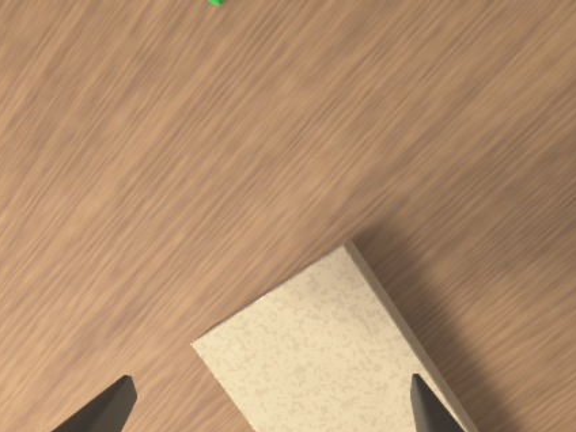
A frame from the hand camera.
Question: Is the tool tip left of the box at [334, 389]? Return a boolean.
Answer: true

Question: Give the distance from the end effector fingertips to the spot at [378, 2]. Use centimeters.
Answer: 17.6 cm

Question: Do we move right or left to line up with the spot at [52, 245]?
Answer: left

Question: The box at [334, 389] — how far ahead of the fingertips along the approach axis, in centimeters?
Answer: 4.6 cm

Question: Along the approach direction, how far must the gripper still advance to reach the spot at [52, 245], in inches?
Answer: 4.3 in

